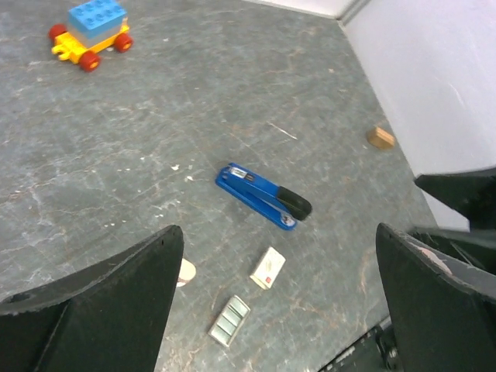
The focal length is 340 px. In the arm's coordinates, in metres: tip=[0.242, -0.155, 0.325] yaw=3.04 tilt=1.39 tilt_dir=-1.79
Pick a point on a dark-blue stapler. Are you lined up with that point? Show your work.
Dark-blue stapler: at (266, 197)
Going straight down, the gripper lands at: (130, 308)
Error right in the picture ≈ 0.155 m
Error up in the picture ≈ 0.165 m
Picture right, in the arm's axes = (cos(yaw), sin(yaw)) = (cos(3.04), sin(3.04)) = (-0.995, 0.101)
Picture up, in the arm's axes = (-sin(yaw), cos(yaw)) = (-0.101, -0.995)
Move = error right * picture right + error up * picture up = 0.155 * (-0.995, 0.101) + 0.165 * (-0.101, -0.995) = (-0.171, -0.149) m
New position = tip + move = (0.242, -0.155) + (-0.171, -0.149) = (0.071, -0.304) m
Distance to move = sqrt((-0.171)^2 + (-0.149)^2) = 0.227 m
Lined up (within 0.02 m)? 0.227 >= 0.02, so no
